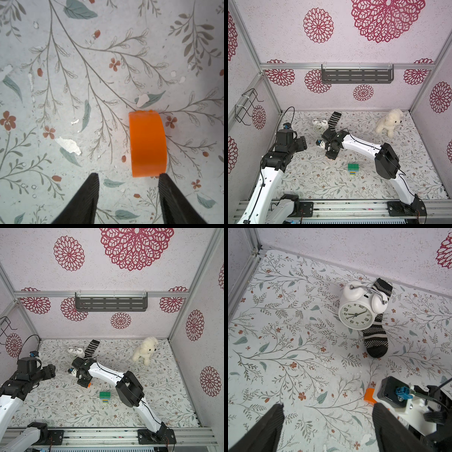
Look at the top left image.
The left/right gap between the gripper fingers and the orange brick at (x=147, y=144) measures 1.7cm to the right.
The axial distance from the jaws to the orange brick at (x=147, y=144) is 2.5cm.
